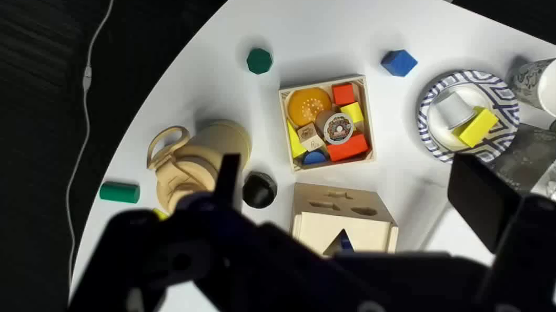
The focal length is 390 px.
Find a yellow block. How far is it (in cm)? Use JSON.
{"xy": [476, 128], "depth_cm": 58.0}
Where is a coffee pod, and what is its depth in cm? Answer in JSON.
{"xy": [339, 128], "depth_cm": 56.2}
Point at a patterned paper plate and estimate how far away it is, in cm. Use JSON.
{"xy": [506, 107], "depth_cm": 57.9}
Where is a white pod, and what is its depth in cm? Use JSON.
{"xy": [454, 111], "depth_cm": 58.5}
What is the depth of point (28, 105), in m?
1.409
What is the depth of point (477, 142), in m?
0.583
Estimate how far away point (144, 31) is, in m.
1.348
